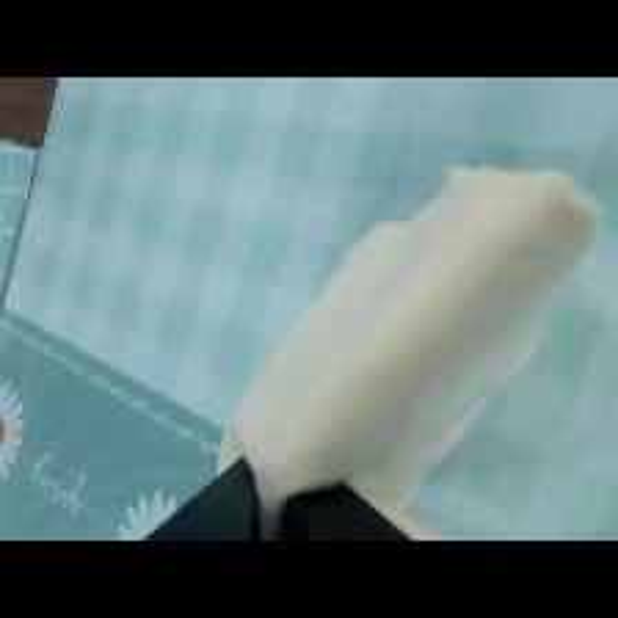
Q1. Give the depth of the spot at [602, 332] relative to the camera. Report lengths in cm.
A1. 35.2 centimeters

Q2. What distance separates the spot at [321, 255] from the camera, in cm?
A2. 48.2 centimeters

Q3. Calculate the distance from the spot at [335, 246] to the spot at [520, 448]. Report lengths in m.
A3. 0.195 meters

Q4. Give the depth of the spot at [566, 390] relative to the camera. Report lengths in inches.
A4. 14.2 inches

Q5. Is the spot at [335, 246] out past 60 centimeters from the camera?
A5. Nope

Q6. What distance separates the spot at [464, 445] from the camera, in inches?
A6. 15.6 inches

